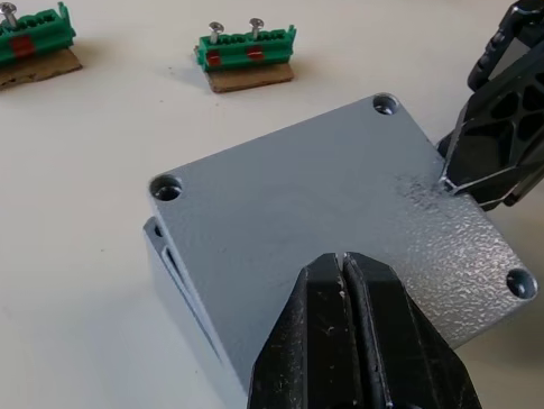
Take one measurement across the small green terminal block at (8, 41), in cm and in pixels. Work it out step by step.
True size ≈ 1.5 cm
Edges: (3, 21), (14, 60)
Size in pixels = √((14 - 3)² + (60 - 21)²) = 41 px
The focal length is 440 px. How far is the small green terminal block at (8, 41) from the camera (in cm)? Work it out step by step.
Depth = focal length · true size / size in pixels = 440 · 1.5 / 41 = 16.1 cm
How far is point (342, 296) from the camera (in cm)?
7.6
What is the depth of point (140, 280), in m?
0.15
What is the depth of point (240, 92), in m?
0.21
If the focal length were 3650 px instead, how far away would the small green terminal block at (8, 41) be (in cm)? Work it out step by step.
Depth = focal length · true size / size in pixels = 3650 · 1.5 / 41 = 133.5 cm
